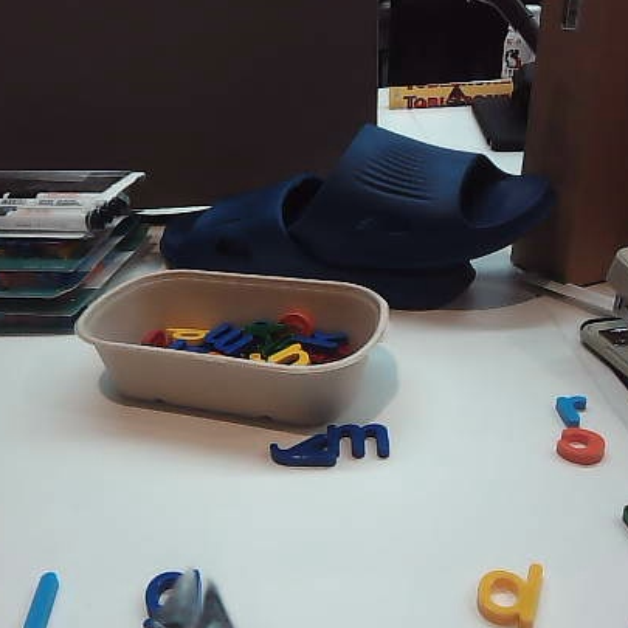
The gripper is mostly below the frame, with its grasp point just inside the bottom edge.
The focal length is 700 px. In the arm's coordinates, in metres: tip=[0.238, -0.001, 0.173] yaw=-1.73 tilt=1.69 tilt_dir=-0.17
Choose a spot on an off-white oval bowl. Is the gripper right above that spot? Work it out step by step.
Off-white oval bowl: pixel (228, 358)
Where the gripper would land: below the picture
Error right in the picture ~ -0.023 m
Error up in the picture ~ 0.271 m
Picture right, in the arm's axes = (cos(yaw), sin(yaw)) = (cos(-1.73), sin(-1.73)) = (-0.159, -0.987)
Picture up, in the arm's axes = (-sin(yaw), cos(yaw)) = (0.987, -0.159)
Move = error right * picture right + error up * picture up = -0.023 * (-0.159, -0.987) + 0.271 * (0.987, -0.159) = (0.271, -0.020) m
Target = tip + move = (0.238, -0.001) + (0.271, -0.020) = (0.509, -0.021) m
Length of the move = sqrt(0.271**2 + (-0.020)**2) = 0.272 m
Lined up (within 0.02 m)? 0.272 >= 0.02, so no
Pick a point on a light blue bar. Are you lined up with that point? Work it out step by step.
Light blue bar: pixel (41, 607)
Where the gripper would land: below the picture
Error right in the picture ~ -0.099 m
Error up in the picture ~ 0.147 m
Picture right, in the arm's axes = (cos(yaw), sin(yaw)) = (cos(-1.73), sin(-1.73)) = (-0.159, -0.987)
Picture up, in the arm's axes = (-sin(yaw), cos(yaw)) = (0.987, -0.159)
Move = error right * picture right + error up * picture up = -0.099 * (-0.159, -0.987) + 0.147 * (0.987, -0.159) = (0.161, 0.074) m
Target = tip + move = (0.238, -0.001) + (0.161, 0.074) = (0.399, 0.073) m
Length of the move = sqrt(0.161**2 + 0.074**2) = 0.177 m
Lined up (within 0.02 m)? 0.177 >= 0.02, so no
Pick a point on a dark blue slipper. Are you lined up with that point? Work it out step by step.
Dark blue slipper: pixel (377, 214)
Where the gripper would land: below the picture
Error right in the picture ~ 0.077 m
Error up in the picture ~ 0.421 m
Picture right, in the arm's axes = (cos(yaw), sin(yaw)) = (cos(-1.73), sin(-1.73)) = (-0.159, -0.987)
Picture up, in the arm's axes = (-sin(yaw), cos(yaw)) = (0.987, -0.159)
Move = error right * picture right + error up * picture up = 0.077 * (-0.159, -0.987) + 0.421 * (0.987, -0.159) = (0.403, -0.143) m
Target = tip + move = (0.238, -0.001) + (0.403, -0.143) = (0.641, -0.144) m
Length of the move = sqrt(0.403**2 + (-0.143)**2) = 0.428 m
Lined up (within 0.02 m)? 0.428 >= 0.02, so no
